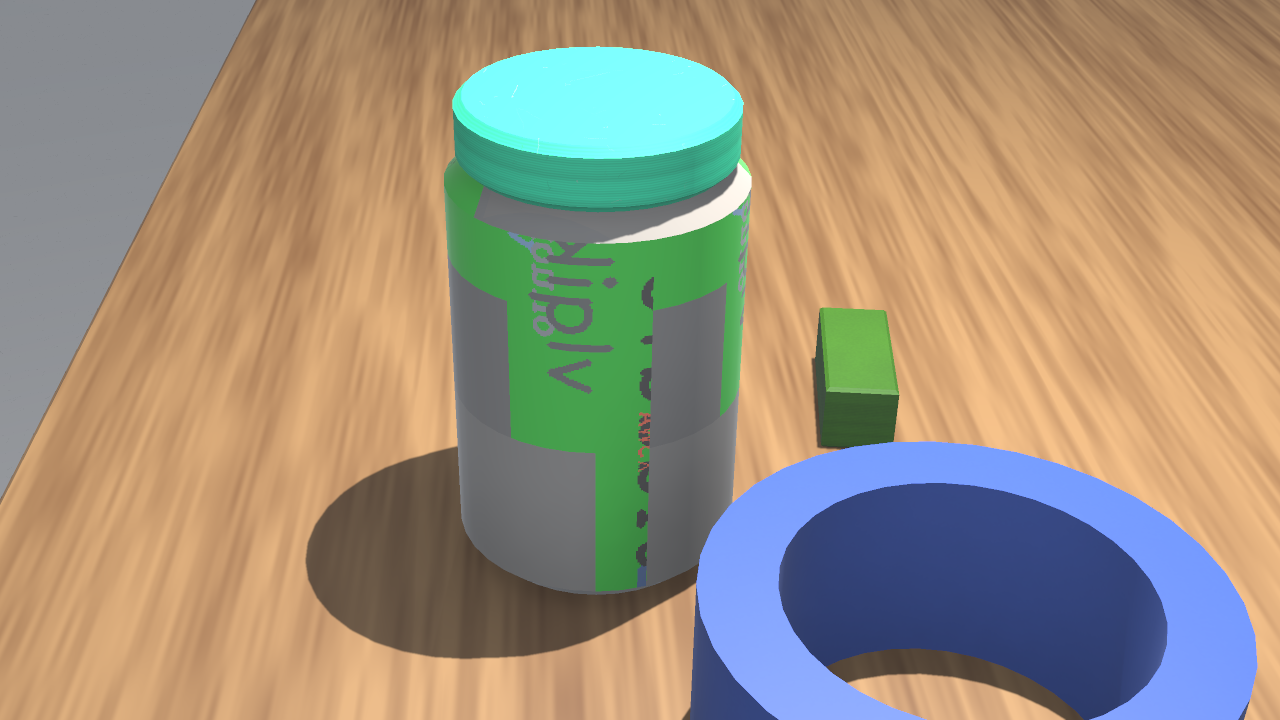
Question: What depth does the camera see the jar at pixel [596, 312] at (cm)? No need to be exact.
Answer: 33

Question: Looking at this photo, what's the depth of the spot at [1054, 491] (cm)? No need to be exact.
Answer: 33

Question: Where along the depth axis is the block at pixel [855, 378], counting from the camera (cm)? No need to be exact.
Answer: 43

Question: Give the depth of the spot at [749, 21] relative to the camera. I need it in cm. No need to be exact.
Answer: 76

